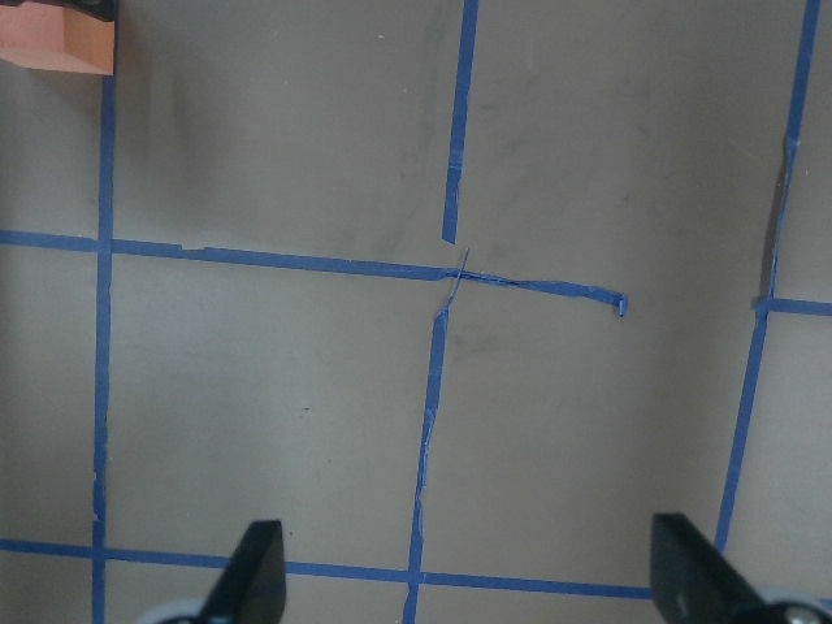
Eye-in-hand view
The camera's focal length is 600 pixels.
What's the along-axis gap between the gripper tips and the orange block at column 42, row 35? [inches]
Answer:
8.3 inches.
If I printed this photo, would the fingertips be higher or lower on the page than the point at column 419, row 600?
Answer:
Higher.
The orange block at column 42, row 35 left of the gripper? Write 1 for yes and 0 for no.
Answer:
1
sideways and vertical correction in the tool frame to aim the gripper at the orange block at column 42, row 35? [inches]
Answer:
9.3 inches to the left, then 7.9 inches up.
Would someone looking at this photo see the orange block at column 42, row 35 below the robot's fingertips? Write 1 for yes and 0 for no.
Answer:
0.
